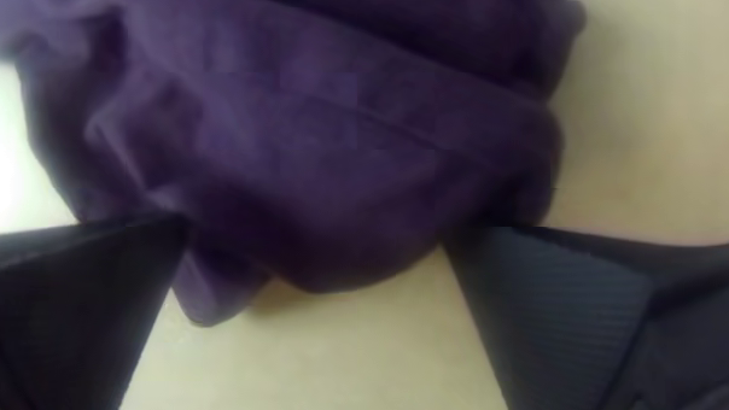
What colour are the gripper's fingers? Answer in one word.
Black

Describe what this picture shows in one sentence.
A crumpled purple cloth lies on a pale tan surface, with two black gripper fingers reaching in from the lower left and lower right.

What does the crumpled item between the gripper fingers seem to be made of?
Soft fabric

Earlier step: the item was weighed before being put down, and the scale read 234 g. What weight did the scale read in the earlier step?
234 g

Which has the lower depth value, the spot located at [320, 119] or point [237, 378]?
the spot located at [320, 119]

